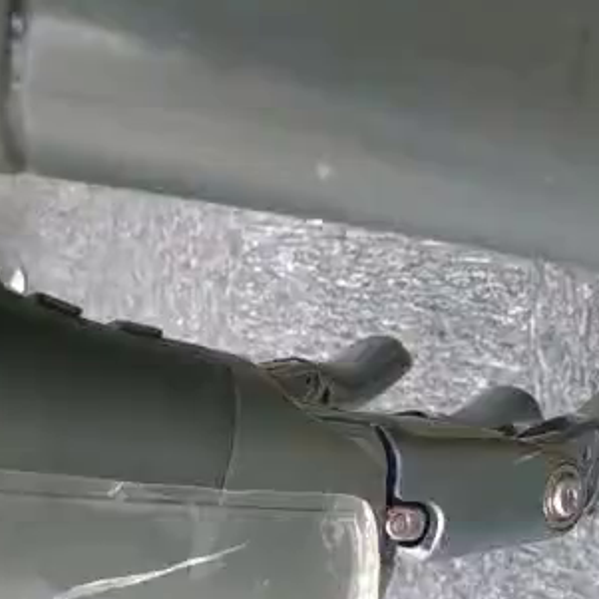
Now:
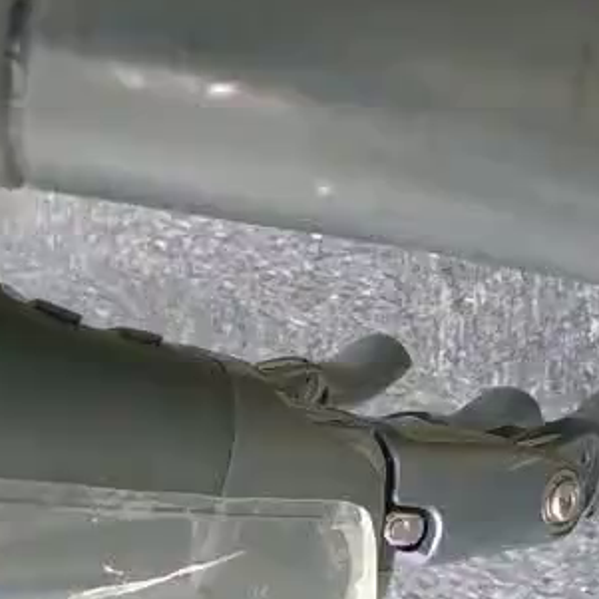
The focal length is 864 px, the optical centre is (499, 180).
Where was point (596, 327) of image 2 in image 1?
out of view
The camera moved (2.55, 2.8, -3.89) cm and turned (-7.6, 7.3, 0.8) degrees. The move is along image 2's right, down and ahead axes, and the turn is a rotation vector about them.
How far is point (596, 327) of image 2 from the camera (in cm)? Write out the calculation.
Match in image 1: out of view, so can't triangulate
Depth ≈ 70.2 cm
